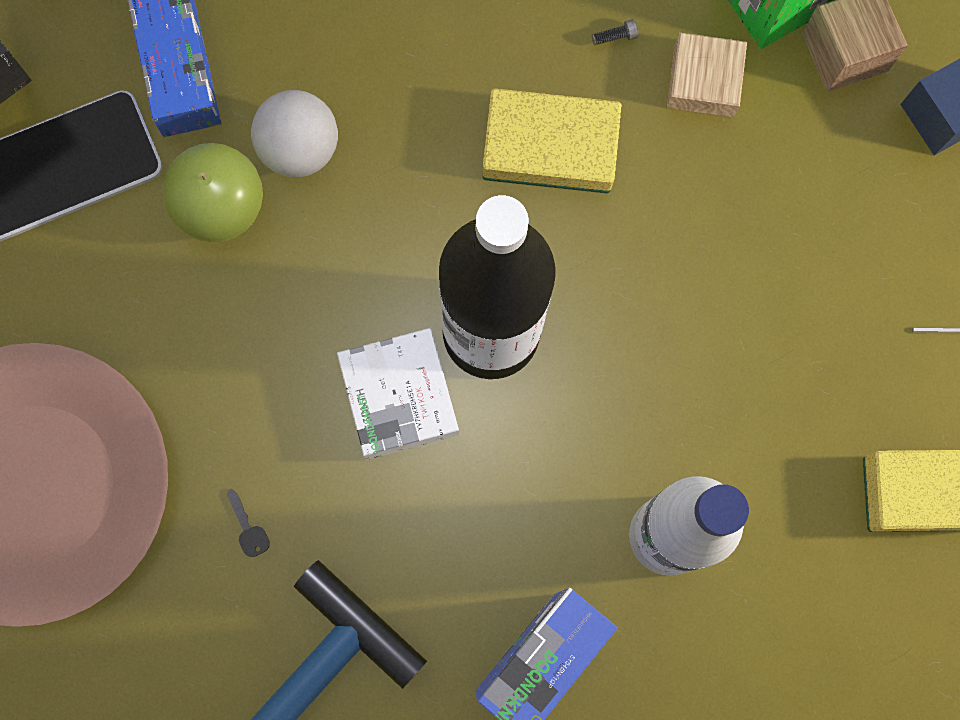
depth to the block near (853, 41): 1093 mm
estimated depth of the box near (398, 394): 1061 mm
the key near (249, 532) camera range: 1066 mm
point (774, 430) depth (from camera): 1089 mm
